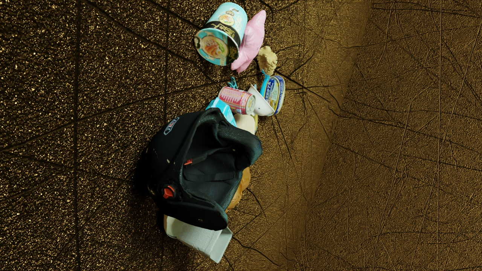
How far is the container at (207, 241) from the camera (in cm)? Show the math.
Edges: (183, 224), (226, 248)
Actual span across the view: about 13.1 cm
Apparent span = sqrt((226 - 183)^2 + (248 - 224)^2) = 49 px
Focal length: about 350 px
Depth = focal length * actual span / apparent span = 350 * 13.1 / 49 = 93.6 cm
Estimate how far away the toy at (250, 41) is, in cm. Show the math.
Edges: (263, 10), (239, 72)
Actual span across the view: about 18.9 cm
Apparent span = sqrt((263 - 239)^2 + (72 - 10)^2) = 66 px
Depth = focal length * actual span / apparent span = 350 * 18.9 / 66 = 100.2 cm
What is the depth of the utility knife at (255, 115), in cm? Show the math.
Edges: (255, 83), (255, 134)
Actual span across the view: about 17.8 cm
Apparent span = 134 - 83 = 51 px
Depth = focal length * actual span / apparent span = 350 * 17.8 / 51 = 122.2 cm
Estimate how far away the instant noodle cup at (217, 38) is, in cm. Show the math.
Edges: (244, 10), (204, 58)
Actual span across the view: about 14.9 cm
Apparent span = sqrt((244 - 204)^2 + (58 - 10)^2) = 62 px
Depth = focal length * actual span / apparent span = 350 * 14.9 / 62 = 84.1 cm
